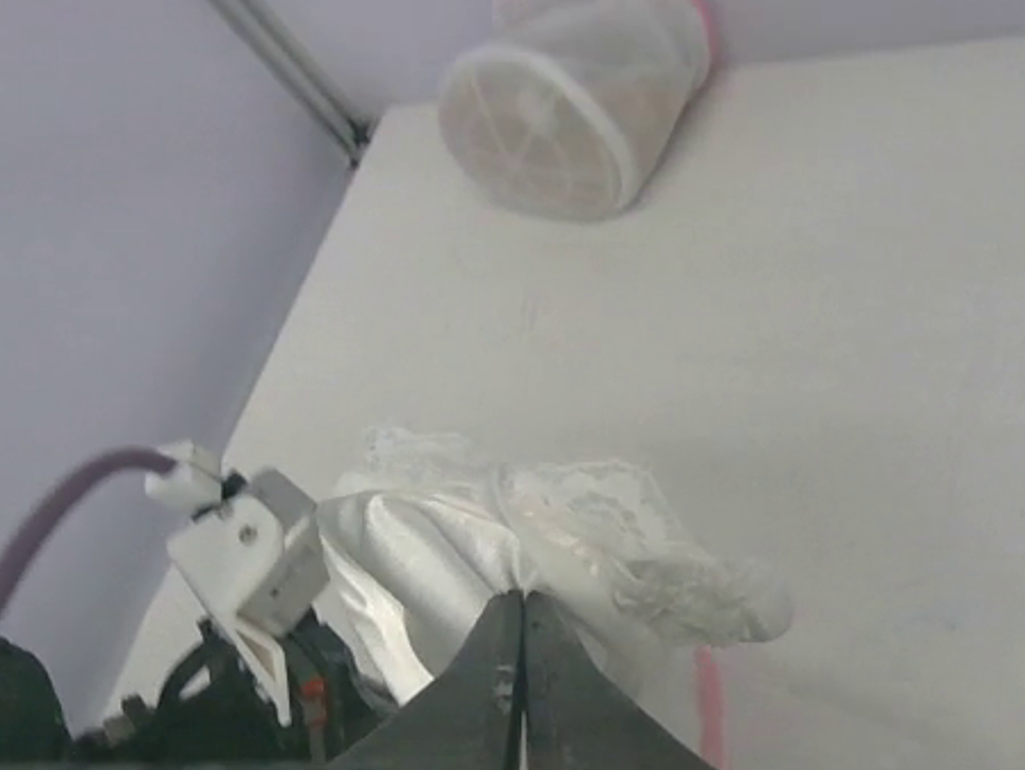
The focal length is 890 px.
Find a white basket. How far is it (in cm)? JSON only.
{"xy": [561, 110], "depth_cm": 59.5}
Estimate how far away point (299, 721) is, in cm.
30.1
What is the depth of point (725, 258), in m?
0.62
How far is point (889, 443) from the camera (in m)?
0.51
